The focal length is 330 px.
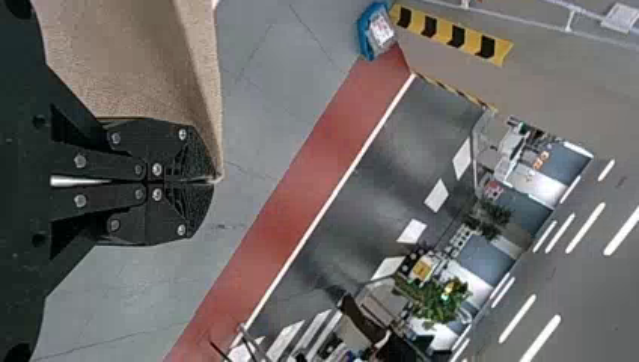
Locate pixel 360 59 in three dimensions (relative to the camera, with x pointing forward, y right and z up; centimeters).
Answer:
(223.1, 25.0, 81.9)

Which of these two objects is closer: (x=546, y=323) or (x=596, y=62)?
(x=596, y=62)

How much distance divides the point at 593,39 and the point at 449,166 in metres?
4.916

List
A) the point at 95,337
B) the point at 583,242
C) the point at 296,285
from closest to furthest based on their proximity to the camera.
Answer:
the point at 95,337 → the point at 296,285 → the point at 583,242

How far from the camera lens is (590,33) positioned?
1649mm

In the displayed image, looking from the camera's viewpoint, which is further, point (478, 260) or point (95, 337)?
point (478, 260)

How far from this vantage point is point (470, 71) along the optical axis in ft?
7.134

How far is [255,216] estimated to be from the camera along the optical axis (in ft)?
7.473

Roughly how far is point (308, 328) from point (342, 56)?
4218mm

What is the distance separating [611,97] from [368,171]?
205.7 cm

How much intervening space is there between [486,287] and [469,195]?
386.0 centimetres

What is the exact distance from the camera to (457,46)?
1971mm

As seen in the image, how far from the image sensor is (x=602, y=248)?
5279mm

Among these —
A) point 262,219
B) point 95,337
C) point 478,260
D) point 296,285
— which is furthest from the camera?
point 478,260

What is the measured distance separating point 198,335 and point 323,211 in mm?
1467

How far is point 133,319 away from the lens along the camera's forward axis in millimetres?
1903

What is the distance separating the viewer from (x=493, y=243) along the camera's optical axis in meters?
12.483

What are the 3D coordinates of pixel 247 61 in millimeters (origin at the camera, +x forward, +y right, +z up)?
(1532, -358, 556)

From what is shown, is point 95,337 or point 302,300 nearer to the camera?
point 95,337

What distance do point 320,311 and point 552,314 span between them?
382.9 centimetres

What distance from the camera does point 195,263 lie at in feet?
6.748

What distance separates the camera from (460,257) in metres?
12.847

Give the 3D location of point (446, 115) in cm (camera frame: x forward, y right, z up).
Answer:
(439.5, 164.9, 86.5)
